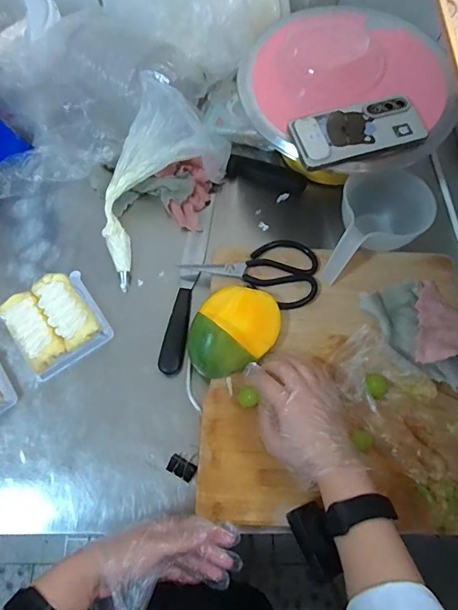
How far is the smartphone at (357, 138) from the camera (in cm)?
54.3
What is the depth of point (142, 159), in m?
0.52
